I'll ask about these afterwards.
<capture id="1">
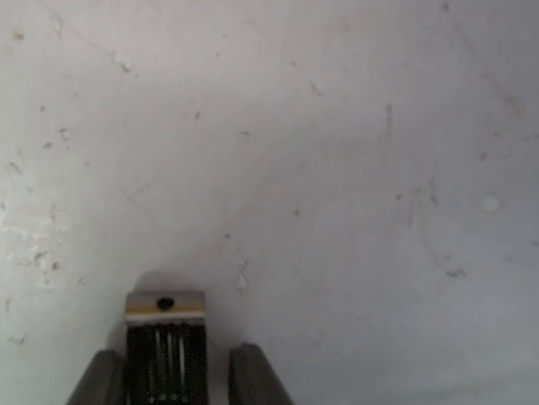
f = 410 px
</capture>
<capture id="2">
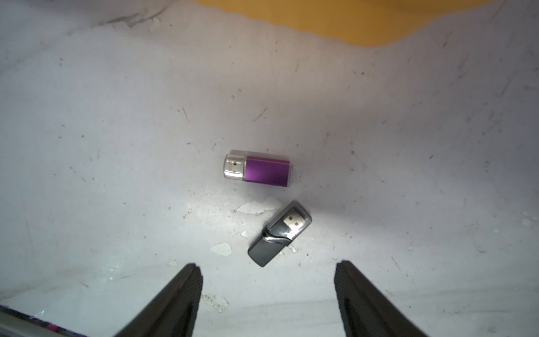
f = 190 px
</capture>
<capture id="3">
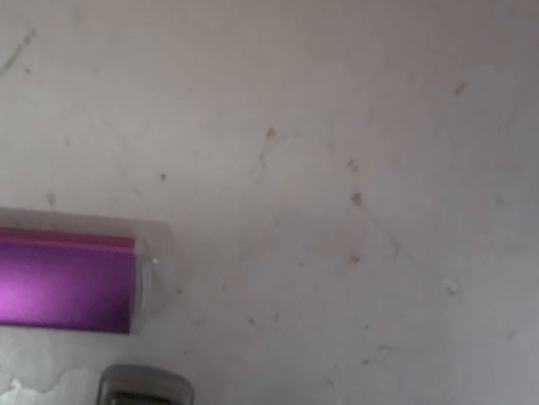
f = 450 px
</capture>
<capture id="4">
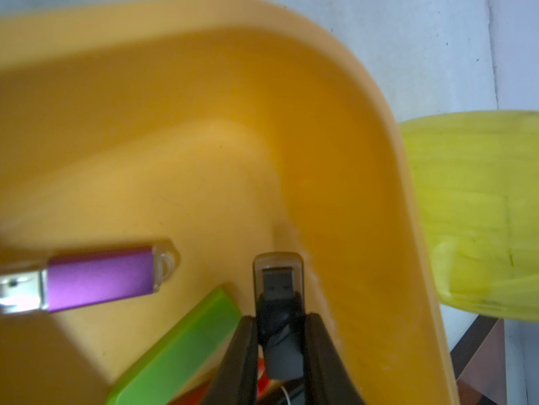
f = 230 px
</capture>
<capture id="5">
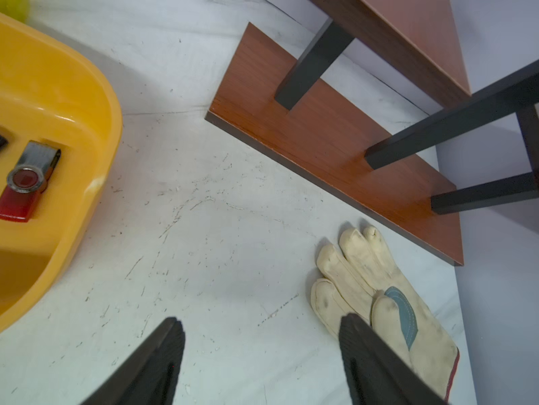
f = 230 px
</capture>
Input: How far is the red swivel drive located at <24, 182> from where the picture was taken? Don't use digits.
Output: One hundred fifty millimetres.
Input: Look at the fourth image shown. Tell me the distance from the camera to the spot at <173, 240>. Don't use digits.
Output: One hundred three millimetres.
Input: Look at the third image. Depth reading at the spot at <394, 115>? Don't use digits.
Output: Ninety-three millimetres.
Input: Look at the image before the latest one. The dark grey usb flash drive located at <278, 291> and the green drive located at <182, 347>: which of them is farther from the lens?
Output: The green drive.
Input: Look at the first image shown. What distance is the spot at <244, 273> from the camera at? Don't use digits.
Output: Ninety-eight millimetres.
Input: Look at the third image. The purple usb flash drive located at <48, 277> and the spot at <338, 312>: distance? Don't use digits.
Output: Fifty-nine millimetres.
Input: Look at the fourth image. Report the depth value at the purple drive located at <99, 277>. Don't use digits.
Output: Eighty-five millimetres.
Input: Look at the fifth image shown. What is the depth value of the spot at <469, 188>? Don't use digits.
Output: Three hundred fifty-nine millimetres.
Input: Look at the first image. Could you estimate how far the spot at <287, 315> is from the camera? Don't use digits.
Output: One hundred four millimetres.
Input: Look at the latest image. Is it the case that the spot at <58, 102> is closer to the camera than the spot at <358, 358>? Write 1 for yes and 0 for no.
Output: 0
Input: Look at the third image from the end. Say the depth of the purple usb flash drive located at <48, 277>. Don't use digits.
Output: Seventy-five millimetres.
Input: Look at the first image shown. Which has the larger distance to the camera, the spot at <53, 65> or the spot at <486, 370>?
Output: The spot at <486, 370>.
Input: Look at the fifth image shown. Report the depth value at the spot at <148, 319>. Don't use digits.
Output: One hundred seventy-eight millimetres.
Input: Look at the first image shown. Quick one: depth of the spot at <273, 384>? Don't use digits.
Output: Ninety millimetres.
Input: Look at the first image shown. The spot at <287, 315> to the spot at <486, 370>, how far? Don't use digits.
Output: Forty-nine millimetres.
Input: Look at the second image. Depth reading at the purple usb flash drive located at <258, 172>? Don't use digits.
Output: One hundred thirty-five millimetres.
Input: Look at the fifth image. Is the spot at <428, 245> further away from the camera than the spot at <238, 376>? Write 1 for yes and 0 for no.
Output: 1
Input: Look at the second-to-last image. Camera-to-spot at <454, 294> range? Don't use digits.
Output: Ninety-four millimetres.
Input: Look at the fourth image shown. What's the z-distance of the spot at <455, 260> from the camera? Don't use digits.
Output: Eighty-nine millimetres.
